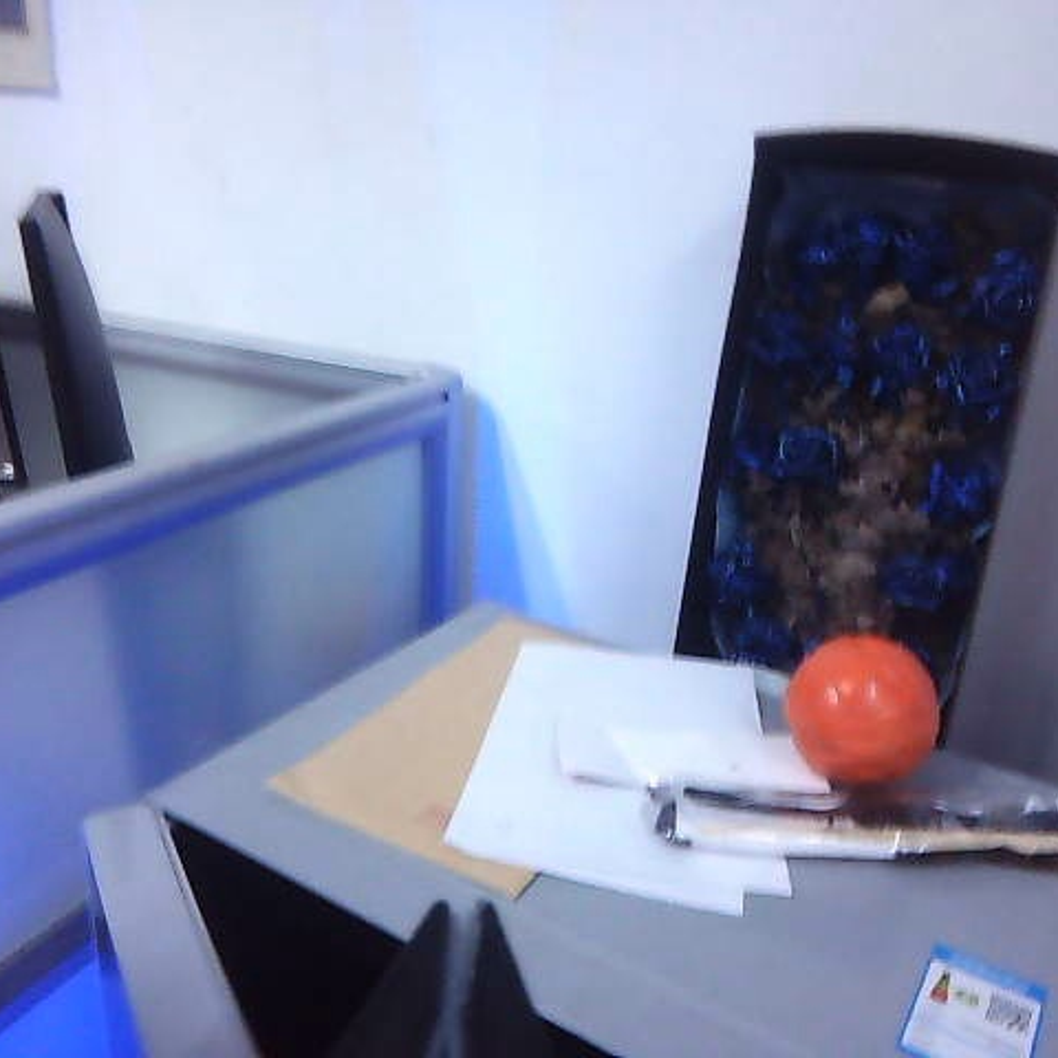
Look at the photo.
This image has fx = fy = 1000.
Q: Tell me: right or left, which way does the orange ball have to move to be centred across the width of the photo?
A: Left.
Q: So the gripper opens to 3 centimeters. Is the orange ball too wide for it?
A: Yes.
